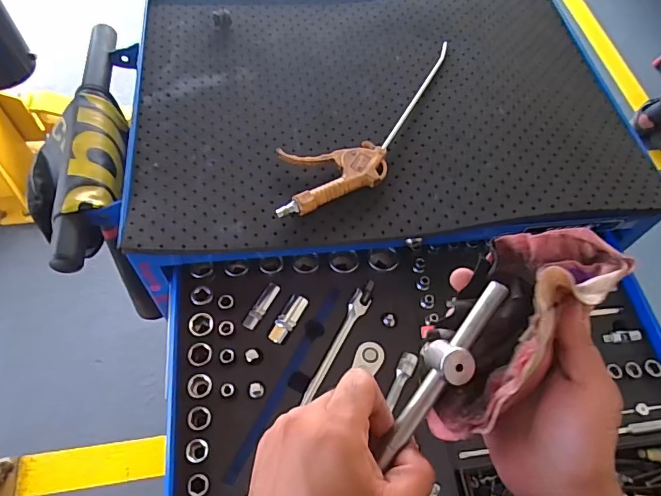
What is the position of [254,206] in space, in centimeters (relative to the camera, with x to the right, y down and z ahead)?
(-9.1, -5.0, 57.3)

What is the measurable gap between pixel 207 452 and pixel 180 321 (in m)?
0.153

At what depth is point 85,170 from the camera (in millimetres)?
616

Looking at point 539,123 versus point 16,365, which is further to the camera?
point 16,365

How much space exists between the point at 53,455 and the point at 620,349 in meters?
1.400

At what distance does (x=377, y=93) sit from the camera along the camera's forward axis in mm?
691

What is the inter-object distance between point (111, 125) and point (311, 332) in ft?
1.373

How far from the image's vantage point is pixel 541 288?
0.290 metres

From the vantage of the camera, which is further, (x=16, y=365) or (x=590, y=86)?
(x=16, y=365)

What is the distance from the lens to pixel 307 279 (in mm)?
616

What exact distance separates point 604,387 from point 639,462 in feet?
1.194

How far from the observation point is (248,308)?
588 millimetres

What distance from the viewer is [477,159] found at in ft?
2.004

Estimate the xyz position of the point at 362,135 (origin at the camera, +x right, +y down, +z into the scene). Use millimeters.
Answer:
(44, -152, 644)

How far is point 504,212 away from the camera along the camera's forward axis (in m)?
0.565

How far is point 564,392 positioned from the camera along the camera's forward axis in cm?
28.5

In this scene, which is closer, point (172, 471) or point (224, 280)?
point (172, 471)

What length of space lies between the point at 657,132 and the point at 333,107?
192.6 centimetres

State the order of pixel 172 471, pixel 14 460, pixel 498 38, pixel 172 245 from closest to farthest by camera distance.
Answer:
pixel 172 471, pixel 172 245, pixel 498 38, pixel 14 460

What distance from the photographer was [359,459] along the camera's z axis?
25.5 centimetres

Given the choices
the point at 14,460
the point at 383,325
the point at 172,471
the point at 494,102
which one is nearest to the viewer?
the point at 172,471

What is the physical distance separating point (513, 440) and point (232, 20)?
714mm

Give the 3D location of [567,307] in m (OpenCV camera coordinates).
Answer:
(0.149, 0.038, 0.300)
